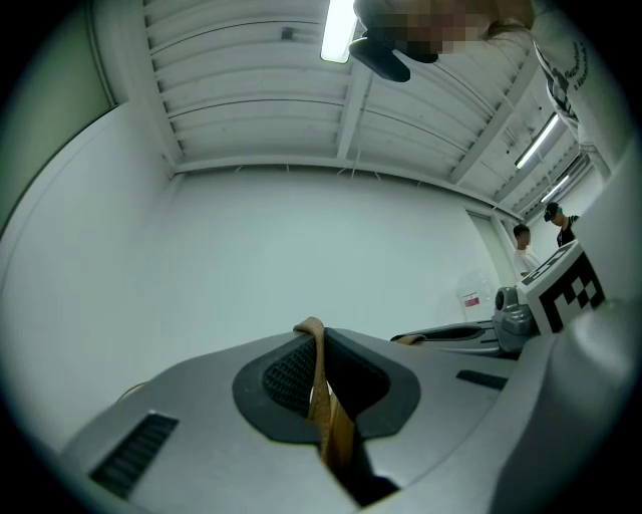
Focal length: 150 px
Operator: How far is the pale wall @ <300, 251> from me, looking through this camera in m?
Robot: Somewhere near 1.31 metres.
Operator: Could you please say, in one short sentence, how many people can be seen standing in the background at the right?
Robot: Two people can be seen in the background at the right.
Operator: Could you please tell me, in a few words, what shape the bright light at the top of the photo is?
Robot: A long rectangle
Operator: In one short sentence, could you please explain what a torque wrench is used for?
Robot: A torque wrench is used to tighten a bolt or nut to a set torque.
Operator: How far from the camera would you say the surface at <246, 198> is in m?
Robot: Approximately 1.51 metres.
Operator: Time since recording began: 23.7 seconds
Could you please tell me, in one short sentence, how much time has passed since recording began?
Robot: 23.7 seconds have passed since recording began.
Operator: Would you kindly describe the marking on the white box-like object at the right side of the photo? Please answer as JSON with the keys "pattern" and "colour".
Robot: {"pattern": "blocky squares, like a checkered marker", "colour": "black and white"}
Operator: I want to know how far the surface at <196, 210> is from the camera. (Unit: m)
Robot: I'd estimate 1.35 metres.
